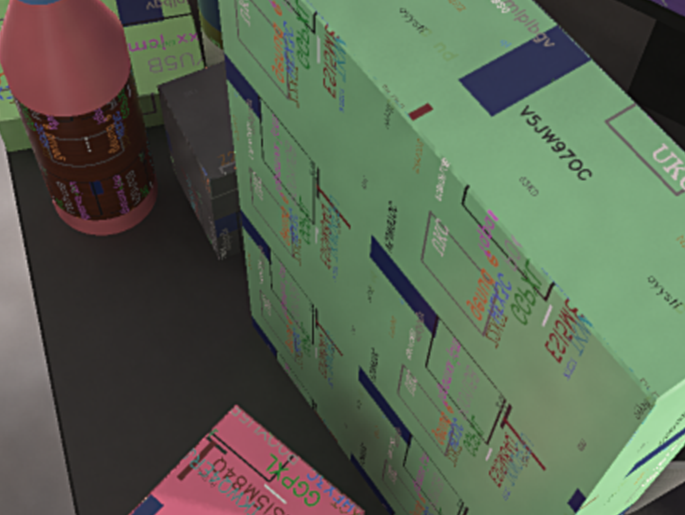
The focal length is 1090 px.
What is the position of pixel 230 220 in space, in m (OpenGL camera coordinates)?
(-0.057, 0.019, -0.559)

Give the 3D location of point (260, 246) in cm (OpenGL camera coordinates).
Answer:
(-3.5, 0.5, -47.3)

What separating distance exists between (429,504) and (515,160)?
0.706 ft

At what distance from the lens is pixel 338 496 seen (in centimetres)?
40.8

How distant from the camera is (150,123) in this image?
627 millimetres

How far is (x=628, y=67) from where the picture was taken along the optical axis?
0.649 m

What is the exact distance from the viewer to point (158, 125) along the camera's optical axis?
2.071ft

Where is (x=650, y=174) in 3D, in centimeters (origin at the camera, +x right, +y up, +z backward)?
(7.8, 2.1, -27.6)

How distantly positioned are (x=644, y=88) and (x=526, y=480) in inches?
13.73

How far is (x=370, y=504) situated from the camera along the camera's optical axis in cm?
52.3

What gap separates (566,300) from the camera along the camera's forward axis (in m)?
0.258

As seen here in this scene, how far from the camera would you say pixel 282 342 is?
1.734ft

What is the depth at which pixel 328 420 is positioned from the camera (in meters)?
0.529

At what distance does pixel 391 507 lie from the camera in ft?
1.675
